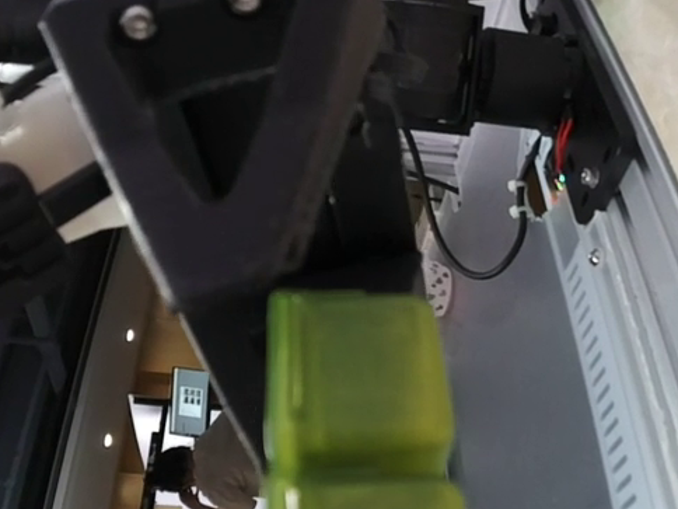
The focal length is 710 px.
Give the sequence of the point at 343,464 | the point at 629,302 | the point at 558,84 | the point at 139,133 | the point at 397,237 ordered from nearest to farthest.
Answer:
the point at 343,464
the point at 139,133
the point at 397,237
the point at 629,302
the point at 558,84

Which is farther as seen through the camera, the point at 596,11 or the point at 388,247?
the point at 596,11

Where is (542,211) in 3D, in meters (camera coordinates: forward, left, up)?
(0.498, -0.146, 0.031)

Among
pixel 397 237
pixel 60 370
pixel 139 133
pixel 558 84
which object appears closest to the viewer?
pixel 139 133

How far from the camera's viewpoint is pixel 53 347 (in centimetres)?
498.3

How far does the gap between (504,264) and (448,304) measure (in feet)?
0.687

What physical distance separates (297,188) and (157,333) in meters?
5.681

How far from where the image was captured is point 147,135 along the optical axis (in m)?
0.108

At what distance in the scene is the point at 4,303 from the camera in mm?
174

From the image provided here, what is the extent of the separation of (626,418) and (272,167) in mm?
309

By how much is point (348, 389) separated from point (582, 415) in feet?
1.162

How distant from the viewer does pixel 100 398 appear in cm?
515.1

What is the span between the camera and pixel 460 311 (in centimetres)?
71.2

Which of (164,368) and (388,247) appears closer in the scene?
(388,247)

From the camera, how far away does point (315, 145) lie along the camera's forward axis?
0.336 ft

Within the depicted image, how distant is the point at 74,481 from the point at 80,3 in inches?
209.58

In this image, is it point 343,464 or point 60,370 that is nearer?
point 343,464

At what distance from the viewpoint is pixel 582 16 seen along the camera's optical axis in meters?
0.450

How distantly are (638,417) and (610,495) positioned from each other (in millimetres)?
50

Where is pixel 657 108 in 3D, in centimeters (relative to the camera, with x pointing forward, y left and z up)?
(34.8, -16.6, 7.6)

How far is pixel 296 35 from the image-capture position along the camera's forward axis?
0.114 m

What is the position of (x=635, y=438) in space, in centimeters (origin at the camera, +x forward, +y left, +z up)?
(33.6, -14.8, -9.2)

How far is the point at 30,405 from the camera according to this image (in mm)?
4718
